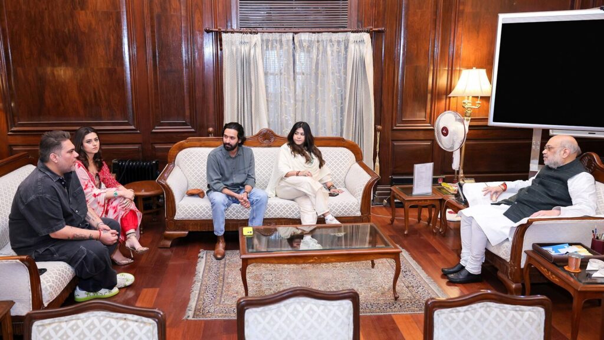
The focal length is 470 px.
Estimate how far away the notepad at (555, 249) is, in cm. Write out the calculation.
Edge pixels: (542, 248), (570, 246)
Actual span: about 17.8 cm
Span in the image = sqrt((570 - 542)^2 + (248 - 246)^2) = 28 px
Distance from the camera = focal length * actual span / span in the image = 470 * 17.8 / 28 = 298.8 cm
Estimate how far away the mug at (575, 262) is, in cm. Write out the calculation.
Edge pixels: (574, 252), (574, 272)
Actual span: about 11.4 cm
Span in the image = 272 - 252 = 20 px
Distance from the camera = focal length * actual span / span in the image = 470 * 11.4 / 20 = 267.9 cm
